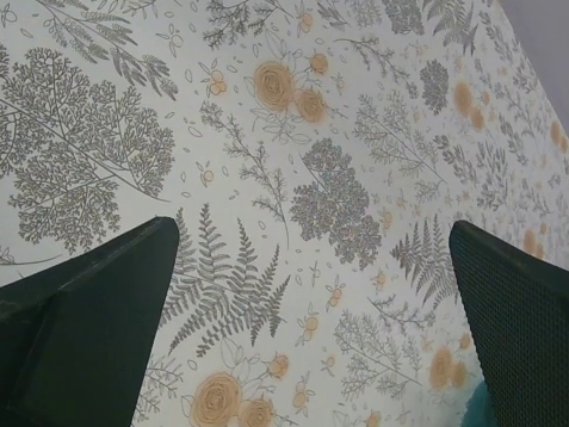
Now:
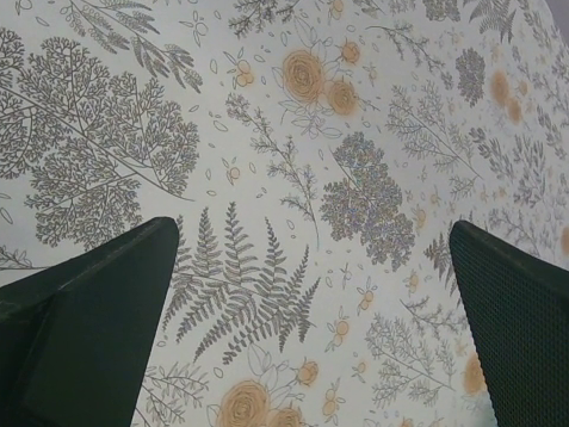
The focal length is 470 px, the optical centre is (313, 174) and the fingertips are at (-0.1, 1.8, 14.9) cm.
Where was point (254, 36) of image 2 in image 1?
[227, 48]
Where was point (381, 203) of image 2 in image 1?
[348, 205]
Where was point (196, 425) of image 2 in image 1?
[170, 414]
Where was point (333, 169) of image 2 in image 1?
[302, 173]
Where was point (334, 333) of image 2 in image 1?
[304, 328]
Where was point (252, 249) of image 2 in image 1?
[224, 248]
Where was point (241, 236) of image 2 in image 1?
[214, 236]
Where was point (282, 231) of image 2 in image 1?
[254, 231]
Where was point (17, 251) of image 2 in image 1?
[0, 247]
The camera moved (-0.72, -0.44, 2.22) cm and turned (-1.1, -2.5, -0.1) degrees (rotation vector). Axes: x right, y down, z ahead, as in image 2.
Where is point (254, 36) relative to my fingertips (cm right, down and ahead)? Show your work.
In image 1: (227, 48)
Lens distortion: small
With the camera's turn undone = (227, 48) rotated by (1.1, 2.5, 0.1) degrees = (248, 39)
Parallax in x = 248 - 254 = -6 px, too small to triangulate
Depth by eye ≈ 32.1 cm
Right of the camera = (x - centre x) * depth / focal length = (254 - 313) * 32.1 / 470 = -4.0 cm
Down from the camera = (y - centre y) * depth / focal length = (36 - 174) * 32.1 / 470 = -9.4 cm
From the fingertips = (right, down, depth) - fingertips = (-4.0, -9.4, 32.1) - (-0.1, 1.8, 14.9) = (-3.9, -11.2, 17.2) cm
Between the fingers? no
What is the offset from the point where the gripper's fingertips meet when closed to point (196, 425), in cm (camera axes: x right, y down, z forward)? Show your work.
In image 1: (170, 414)
Lens distortion: small
With the camera's turn undone = (170, 414) rotated by (1.1, 2.5, 0.1) degrees = (193, 400)
Parallax in y = 400 - 425 = -25 px
Pixels from centre = 400 - 174 = 226 px
Depth = (focal length * move down - pixels from centre * move ahead) / parallax = (470 * (-0.44) - 226 * 2.22) / (-25) = (-206.8 - 501.72) / (-25) = -708.52 / (-25) = 28.3 cm
Right of the camera ≈ -7.2 cm
Down from the camera ≈ 15.2 cm
From the fingertips = (right, down, depth) - fingertips = (-7.2, 15.2, 28.3) - (-0.1, 1.8, 14.9) = (-7.1, 13.4, 13.4) cm
Between the fingers? no
